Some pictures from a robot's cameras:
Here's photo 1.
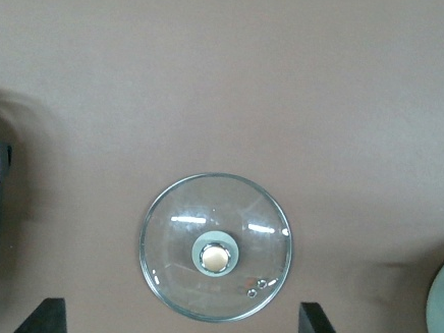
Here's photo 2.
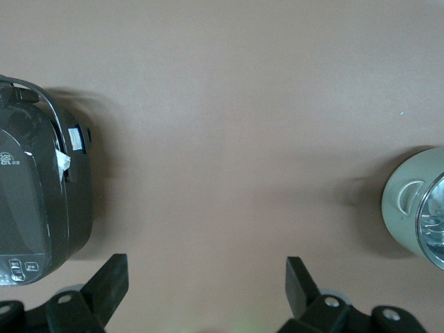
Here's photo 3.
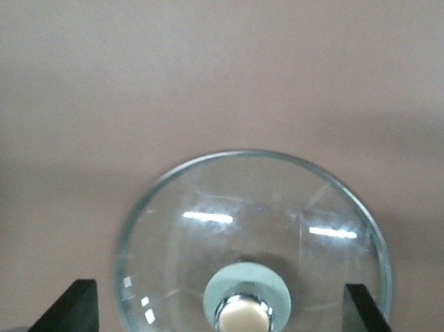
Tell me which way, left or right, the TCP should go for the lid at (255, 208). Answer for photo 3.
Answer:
right
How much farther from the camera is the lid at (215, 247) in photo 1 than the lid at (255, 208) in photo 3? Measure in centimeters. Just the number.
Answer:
22.5
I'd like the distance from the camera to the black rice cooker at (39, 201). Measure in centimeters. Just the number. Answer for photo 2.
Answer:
46.2
